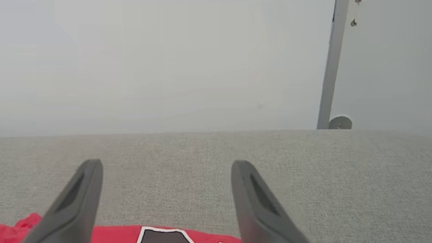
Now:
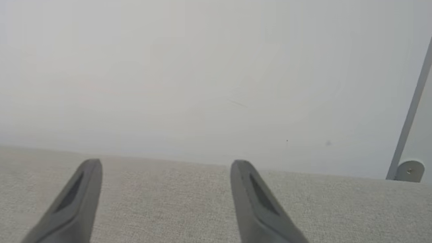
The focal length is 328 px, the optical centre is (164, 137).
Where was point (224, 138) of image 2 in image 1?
[170, 110]
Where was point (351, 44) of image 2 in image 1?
[271, 12]
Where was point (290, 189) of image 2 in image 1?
[217, 143]
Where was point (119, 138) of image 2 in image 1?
[71, 120]
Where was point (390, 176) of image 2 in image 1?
[320, 131]
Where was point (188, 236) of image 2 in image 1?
[123, 188]
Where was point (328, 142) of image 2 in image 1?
[262, 105]
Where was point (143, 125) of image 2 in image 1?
[93, 105]
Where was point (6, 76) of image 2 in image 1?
out of view
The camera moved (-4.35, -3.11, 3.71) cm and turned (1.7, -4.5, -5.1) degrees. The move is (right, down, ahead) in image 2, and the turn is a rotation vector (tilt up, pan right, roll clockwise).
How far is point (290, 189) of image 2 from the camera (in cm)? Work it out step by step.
In image 1: (217, 143)
Lens distortion: small
Corrected for the turn = (217, 143) rotated by (-1.7, 4.5, 5.1) degrees = (243, 159)
Shift in x = 243 − 290 = -47 px
Pixels from centre = 243 − 164 = 79 px
Depth = (focal length × move right − pixels from centre × move ahead) ÷ shift = (328 × (-4.35) − 79 × 3.71) ÷ (-47) = (-1426.8 − 293.09) ÷ (-47) = -1719.89 ÷ (-47) = 36.6 cm
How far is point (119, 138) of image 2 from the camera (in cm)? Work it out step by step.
In image 1: (71, 120)
Lens distortion: small
Corrected for the turn = (71, 120) rotated by (-1.7, 4.5, 5.1) degrees = (100, 123)
Shift in x = 100 − 119 = -19 px
Pixels from centre = 100 − 164 = -64 px
Depth = (focal length × move right − pixels from centre × move ahead) ÷ shift = (328 × (-4.35) − (-64) × 3.71) ÷ (-19) = (-1426.8 − (-237.44)) ÷ (-19) = -1189.36 ÷ (-19) = 62.6 cm
